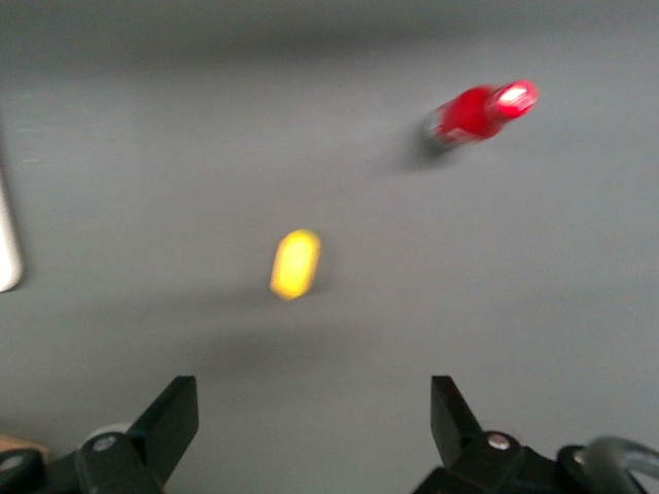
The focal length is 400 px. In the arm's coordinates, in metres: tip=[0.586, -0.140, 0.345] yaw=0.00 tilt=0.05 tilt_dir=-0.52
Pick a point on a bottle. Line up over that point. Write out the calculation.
Bottle: pixel (477, 115)
Where the gripper would land: (314, 250)
Offset right in the image ~ 0.146 m
Offset up in the image ~ 0.135 m
Image right, in the arm's axes = (cos(yaw), sin(yaw)) = (cos(0.00), sin(0.00)) = (1.000, 0.000)
Image up, in the arm's axes = (-sin(yaw), cos(yaw)) = (0.000, 1.000)
Move = offset right * image right + offset up * image up = 0.146 * (1.000, 0.000) + 0.135 * (0.000, 1.000) = (0.146, 0.135) m
New position = tip + move = (0.586, -0.140) + (0.146, 0.135) = (0.732, -0.005) m
Length of the move = sqrt(0.146**2 + 0.135**2) = 0.199 m
Lined up before moving (within 0.02 m)? 0.199 >= 0.02, so no
